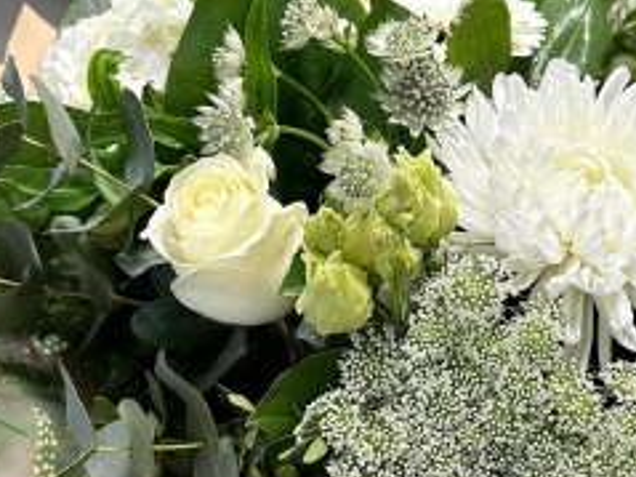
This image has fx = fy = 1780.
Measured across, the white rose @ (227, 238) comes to 2.2 in.
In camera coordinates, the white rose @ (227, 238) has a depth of 23.1 in.
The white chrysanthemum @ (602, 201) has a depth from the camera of 23.3 in.
